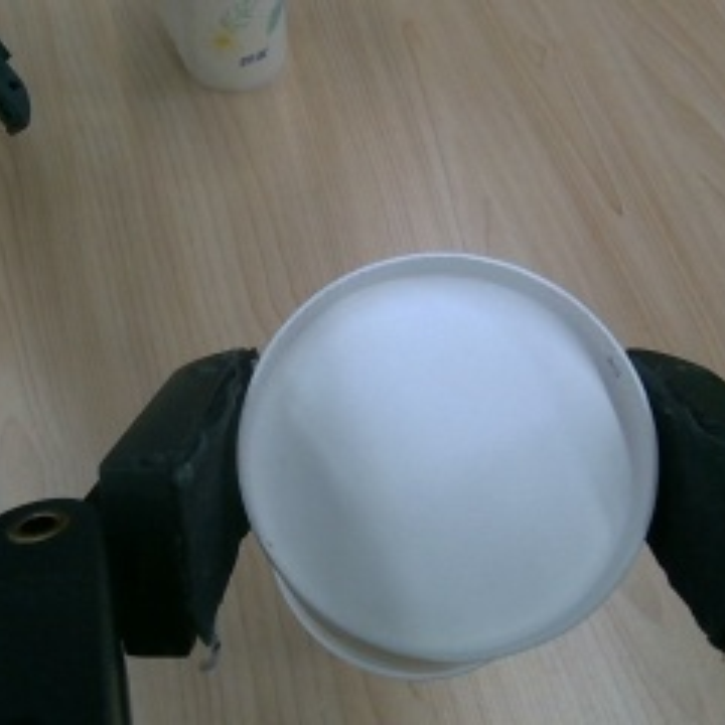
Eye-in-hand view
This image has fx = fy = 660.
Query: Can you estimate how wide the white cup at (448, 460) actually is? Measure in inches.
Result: 2.0 in
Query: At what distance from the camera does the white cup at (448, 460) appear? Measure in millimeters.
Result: 82 mm
